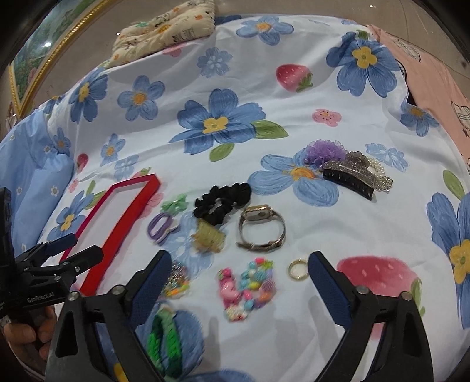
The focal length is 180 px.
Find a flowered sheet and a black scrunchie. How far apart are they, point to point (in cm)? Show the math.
Flowered sheet: pixel (234, 105), depth ≈ 49.7 cm
Black scrunchie: pixel (237, 195), depth ≈ 25.7 cm
Offset across the image ≈ 28.5 cm
Depth offset = 49.7 - 25.7 = 24.0 cm
Distance = √(offset across the image² + depth offset²) = √(28.5² + 24.0²) = 37.3 cm
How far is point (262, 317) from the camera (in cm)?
14.8
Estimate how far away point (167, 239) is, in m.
0.256
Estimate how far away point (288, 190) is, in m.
0.252
